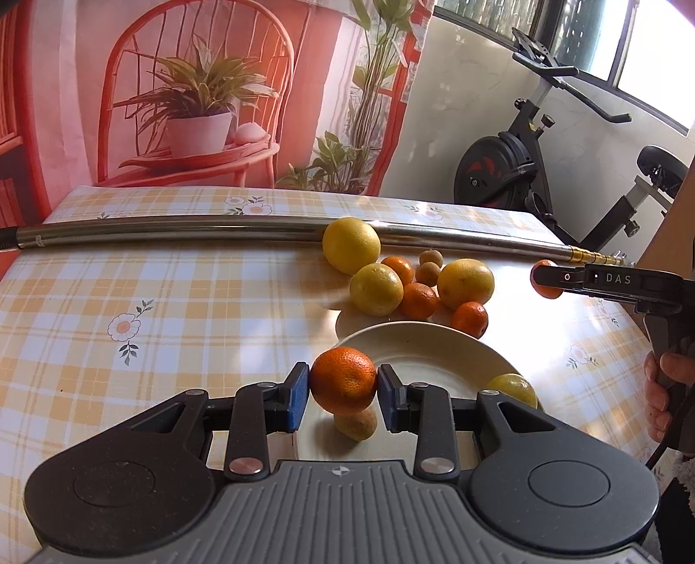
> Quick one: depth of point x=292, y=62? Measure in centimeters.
Close to 56.8 cm.
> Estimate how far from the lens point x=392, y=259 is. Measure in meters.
It's 0.322 m away.
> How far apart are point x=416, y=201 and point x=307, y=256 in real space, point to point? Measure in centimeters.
Roughly 26.9 cm.
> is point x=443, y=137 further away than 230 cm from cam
no
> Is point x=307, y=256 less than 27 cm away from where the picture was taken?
no
